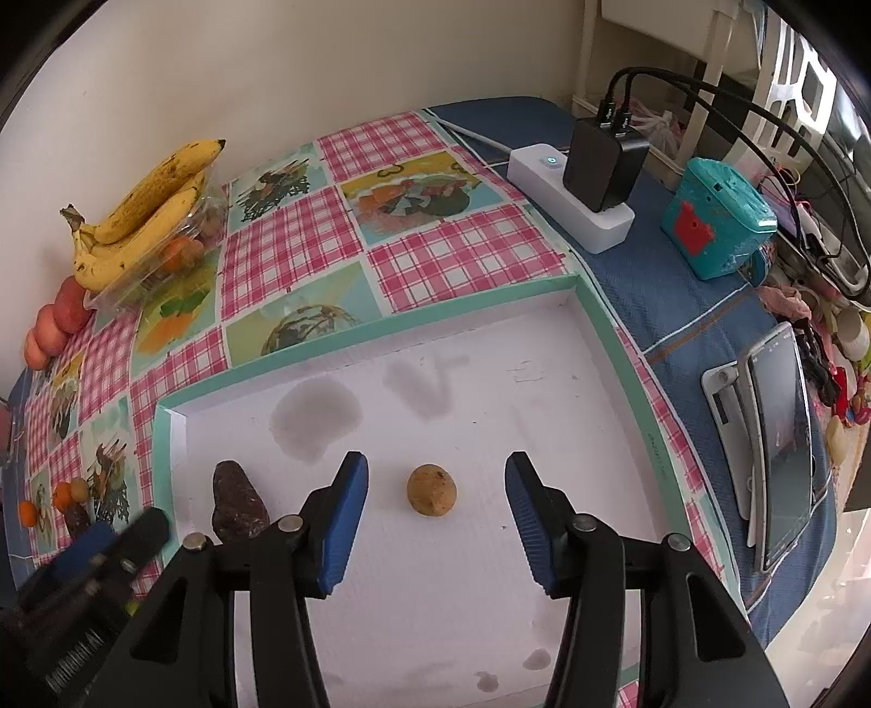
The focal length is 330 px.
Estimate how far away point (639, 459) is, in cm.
16.0
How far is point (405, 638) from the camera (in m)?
0.14
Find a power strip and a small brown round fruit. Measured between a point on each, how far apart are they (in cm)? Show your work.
Power strip: pixel (537, 168), depth ≈ 22.9 cm
Small brown round fruit: pixel (430, 490), depth ≈ 15.1 cm
Offset in the image plane ≈ 24.0 cm
Depth offset = 22.9 − 15.1 = 7.8 cm
Total distance = √(offset in the image plane² + depth offset²) = √(24.0² + 7.8²) = 25.2 cm
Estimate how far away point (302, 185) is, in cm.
28.8
